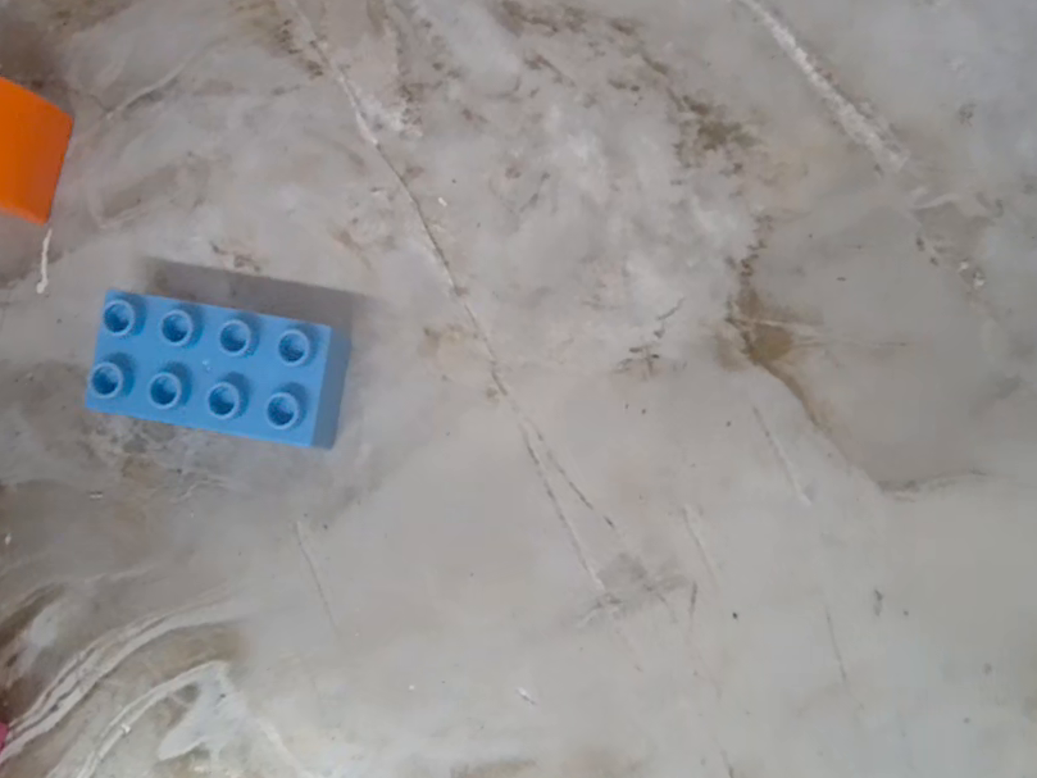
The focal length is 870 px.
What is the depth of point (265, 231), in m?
0.259
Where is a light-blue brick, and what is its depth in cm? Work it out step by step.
Pixel: (210, 369)
Edge pixels: (96, 349), (341, 390)
Size in the image = √((341 - 96)² + (390 - 349)²) = 248 px
Actual size ≈ 6.8 cm
Distance from the camera = focal length × actual size / size in the image = 870 × 6.8 / 248 = 23.9 cm
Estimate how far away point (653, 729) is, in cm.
24.7
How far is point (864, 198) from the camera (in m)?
0.257
